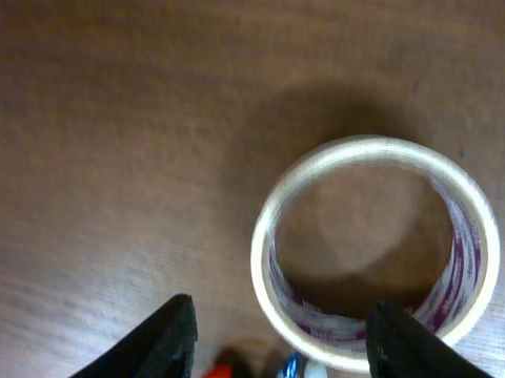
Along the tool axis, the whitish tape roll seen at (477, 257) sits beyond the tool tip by 2.7 centimeters.
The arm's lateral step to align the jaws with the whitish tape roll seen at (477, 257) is 6.9 centimeters to the right.
